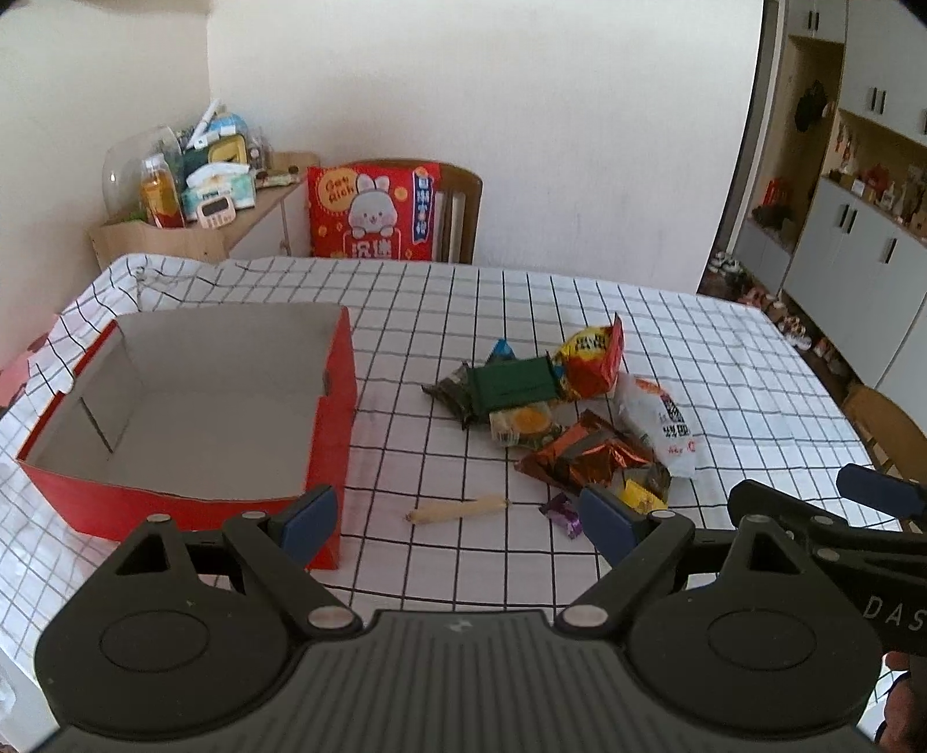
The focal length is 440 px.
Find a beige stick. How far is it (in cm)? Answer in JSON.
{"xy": [458, 510], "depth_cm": 35.4}
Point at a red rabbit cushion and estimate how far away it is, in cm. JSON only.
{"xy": [371, 212], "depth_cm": 105.7}
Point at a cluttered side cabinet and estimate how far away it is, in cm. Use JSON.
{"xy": [192, 197], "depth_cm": 72.0}
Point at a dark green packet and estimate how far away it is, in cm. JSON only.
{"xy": [513, 383], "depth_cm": 41.2}
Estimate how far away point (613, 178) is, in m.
1.119
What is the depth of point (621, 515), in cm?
10.6
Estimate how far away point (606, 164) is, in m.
1.091
